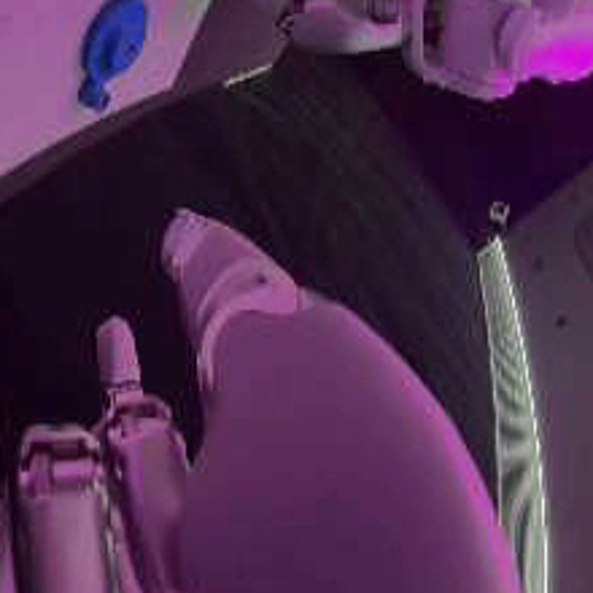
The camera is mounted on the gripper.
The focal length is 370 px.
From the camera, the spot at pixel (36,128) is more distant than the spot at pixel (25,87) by 0.035 m.
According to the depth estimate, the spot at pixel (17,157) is 0.215 m from the camera.
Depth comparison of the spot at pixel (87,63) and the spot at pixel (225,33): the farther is the spot at pixel (225,33).
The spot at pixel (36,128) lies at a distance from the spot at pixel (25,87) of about 0.040 m.
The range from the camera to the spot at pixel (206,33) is 0.384 m.
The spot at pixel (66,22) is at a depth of 0.183 m.
